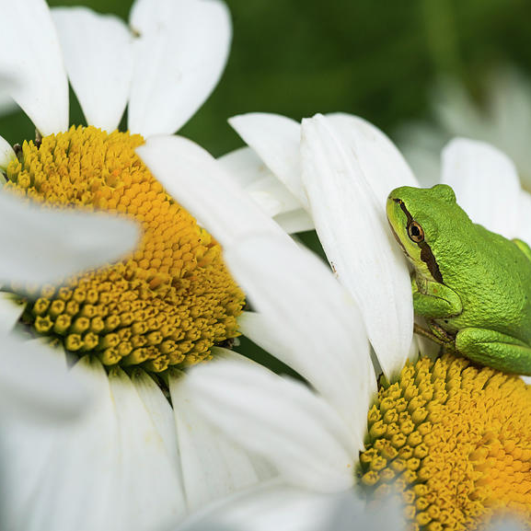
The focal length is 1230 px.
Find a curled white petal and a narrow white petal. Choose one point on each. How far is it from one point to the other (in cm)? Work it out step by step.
Curled white petal: pixel (175, 55), depth ~ 11.5 cm
Narrow white petal: pixel (359, 238), depth ~ 10.4 cm
Difference in the image plane ~ 2.4 cm
Depth difference = 11.5 - 10.4 = 1.1 cm
Distance = sqrt(difference in the image plane**2 + depth difference**2) = sqrt(2.4**2 + 1.1**2) = 2.6 cm
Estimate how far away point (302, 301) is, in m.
0.087
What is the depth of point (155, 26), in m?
0.116
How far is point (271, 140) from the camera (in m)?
0.107
